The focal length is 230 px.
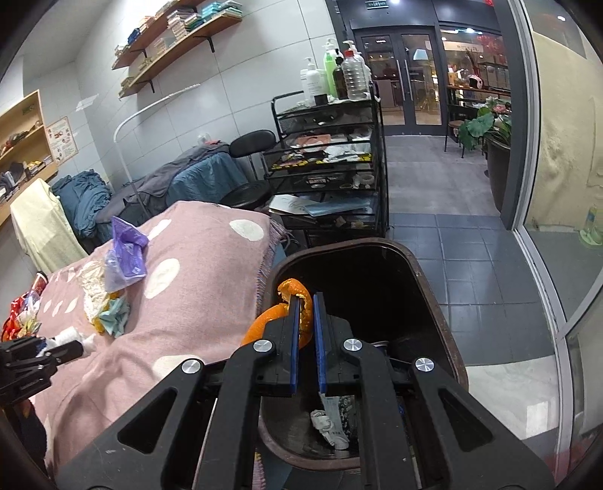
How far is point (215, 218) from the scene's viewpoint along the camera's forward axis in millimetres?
413

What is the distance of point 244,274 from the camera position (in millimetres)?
336

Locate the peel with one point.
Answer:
(281, 313)

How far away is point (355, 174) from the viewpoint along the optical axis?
2.127 feet

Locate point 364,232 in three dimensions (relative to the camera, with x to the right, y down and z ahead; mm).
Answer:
(190, -36, 736)

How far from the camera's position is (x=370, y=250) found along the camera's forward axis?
0.349 m

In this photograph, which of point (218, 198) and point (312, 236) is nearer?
point (312, 236)

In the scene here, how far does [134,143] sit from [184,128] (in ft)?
2.626

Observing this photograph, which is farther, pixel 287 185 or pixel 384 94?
pixel 384 94

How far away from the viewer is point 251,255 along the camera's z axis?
0.375 m

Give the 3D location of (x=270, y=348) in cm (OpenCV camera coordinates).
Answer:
(-1.2, 3.6, 7.4)

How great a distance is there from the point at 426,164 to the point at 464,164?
0.540 metres

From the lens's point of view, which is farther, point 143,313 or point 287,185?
point 287,185

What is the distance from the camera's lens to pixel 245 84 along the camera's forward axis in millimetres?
1096

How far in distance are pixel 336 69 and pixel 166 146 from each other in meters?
1.579

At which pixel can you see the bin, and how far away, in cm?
[441,317], 21.6 cm

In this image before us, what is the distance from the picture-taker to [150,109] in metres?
1.351

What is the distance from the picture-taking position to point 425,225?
137.3 cm

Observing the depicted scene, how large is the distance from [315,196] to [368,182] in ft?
0.915
